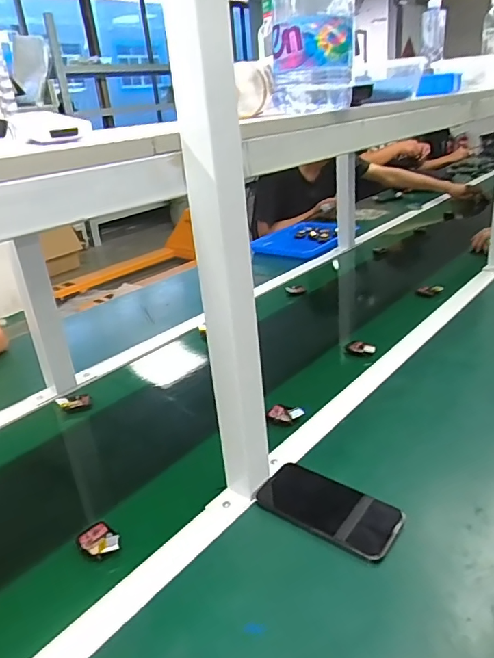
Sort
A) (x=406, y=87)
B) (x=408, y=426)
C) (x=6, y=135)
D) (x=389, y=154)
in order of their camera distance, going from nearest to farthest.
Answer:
1. (x=6, y=135)
2. (x=408, y=426)
3. (x=406, y=87)
4. (x=389, y=154)

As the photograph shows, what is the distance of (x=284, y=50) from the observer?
0.589m

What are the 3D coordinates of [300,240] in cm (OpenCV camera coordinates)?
(16.4, -27.0, 151.3)

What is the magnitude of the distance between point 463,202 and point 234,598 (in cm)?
165.6

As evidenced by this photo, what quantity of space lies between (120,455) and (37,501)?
0.962 feet

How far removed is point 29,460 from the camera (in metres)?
1.076

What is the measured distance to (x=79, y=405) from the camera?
0.809m

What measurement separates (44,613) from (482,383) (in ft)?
2.206

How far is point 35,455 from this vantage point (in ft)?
3.532

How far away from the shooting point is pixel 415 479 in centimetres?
59.1

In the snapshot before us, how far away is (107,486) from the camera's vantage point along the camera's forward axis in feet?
3.165

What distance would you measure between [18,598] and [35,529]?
621 millimetres

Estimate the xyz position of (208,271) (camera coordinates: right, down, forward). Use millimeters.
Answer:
(-38, -57, 489)

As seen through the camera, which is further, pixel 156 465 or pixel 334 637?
pixel 156 465

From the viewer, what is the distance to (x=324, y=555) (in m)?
0.509

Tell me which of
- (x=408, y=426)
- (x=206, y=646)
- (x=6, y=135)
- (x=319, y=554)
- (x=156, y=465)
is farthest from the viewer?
(x=156, y=465)

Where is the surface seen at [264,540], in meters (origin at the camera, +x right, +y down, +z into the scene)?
(0.019, 0.225, 0.529)

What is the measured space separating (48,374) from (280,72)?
58.8cm

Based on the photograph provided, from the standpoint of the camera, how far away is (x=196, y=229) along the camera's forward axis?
48.2 centimetres

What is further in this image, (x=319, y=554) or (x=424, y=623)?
(x=319, y=554)

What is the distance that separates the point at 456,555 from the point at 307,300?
1347mm

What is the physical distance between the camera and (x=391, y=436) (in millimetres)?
681
